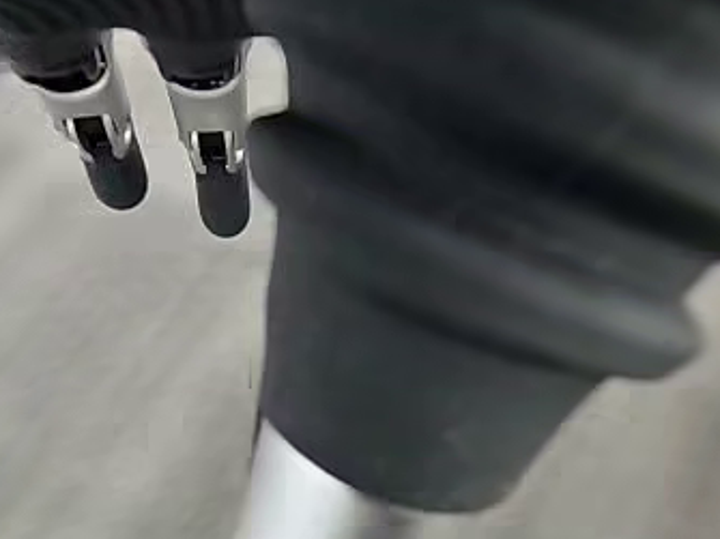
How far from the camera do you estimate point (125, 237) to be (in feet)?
2.23

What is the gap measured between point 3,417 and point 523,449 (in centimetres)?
61.3

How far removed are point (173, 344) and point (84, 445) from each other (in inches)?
5.06

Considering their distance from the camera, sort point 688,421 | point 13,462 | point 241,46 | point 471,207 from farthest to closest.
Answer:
point 688,421, point 13,462, point 241,46, point 471,207

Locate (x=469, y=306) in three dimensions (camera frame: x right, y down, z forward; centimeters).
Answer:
(1.0, 0.4, 6.6)

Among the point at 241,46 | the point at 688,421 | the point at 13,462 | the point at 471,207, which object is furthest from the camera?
the point at 688,421

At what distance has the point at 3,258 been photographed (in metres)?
0.64

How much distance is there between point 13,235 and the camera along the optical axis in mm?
654

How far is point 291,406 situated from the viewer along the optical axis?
0.08 m

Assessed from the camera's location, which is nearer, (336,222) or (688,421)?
(336,222)

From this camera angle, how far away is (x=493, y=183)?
0.06 m

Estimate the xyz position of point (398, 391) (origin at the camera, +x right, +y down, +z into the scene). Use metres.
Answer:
(0.004, 0.013, 0.074)

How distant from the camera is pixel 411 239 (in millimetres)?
66

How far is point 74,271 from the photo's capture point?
0.65 metres

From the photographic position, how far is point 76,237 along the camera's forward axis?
66.9 cm

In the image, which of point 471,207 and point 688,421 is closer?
point 471,207

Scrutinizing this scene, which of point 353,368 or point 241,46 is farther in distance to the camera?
point 241,46

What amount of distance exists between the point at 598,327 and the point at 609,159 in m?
0.02

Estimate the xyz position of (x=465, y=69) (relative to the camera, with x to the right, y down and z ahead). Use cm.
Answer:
(0.8, -1.5, 5.8)

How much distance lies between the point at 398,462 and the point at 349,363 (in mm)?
14

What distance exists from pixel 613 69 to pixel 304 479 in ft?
0.18

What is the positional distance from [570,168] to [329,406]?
1.41 inches

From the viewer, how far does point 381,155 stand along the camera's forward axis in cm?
6.5
